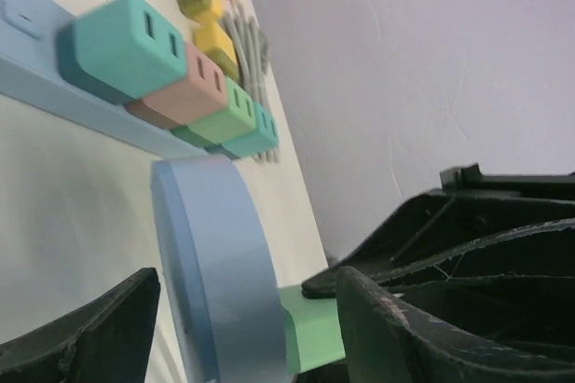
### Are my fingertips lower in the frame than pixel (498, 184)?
Yes.

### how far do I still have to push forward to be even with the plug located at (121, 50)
The approach depth from the fingertips to the plug located at (121, 50) is about 3.3 in.

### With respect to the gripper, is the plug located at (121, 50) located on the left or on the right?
To center on the plug located at (121, 50), the arm must translate left.

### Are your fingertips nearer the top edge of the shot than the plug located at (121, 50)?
No.

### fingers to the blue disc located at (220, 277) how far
The distance from the fingertips to the blue disc located at (220, 277) is 1.2 in.

